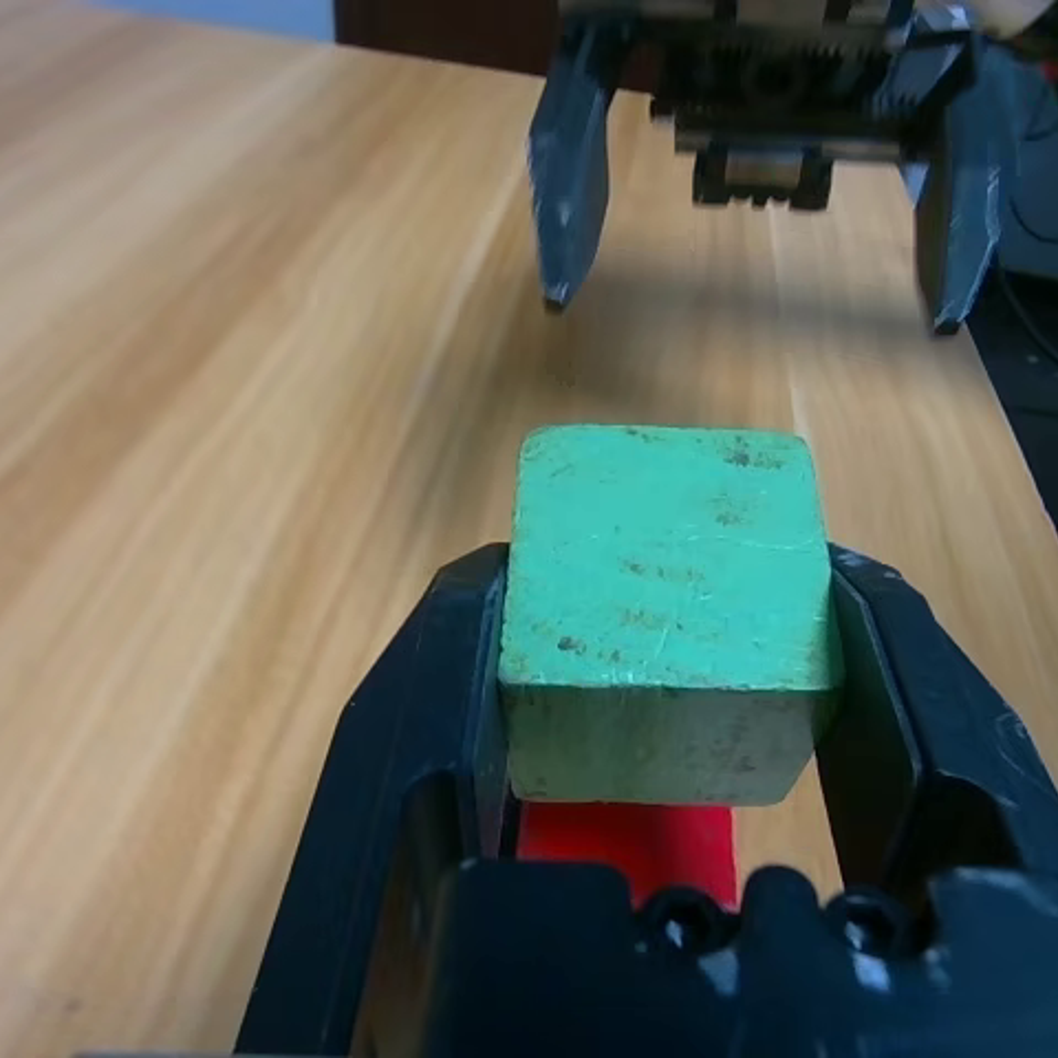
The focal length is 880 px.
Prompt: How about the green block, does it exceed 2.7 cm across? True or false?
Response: true

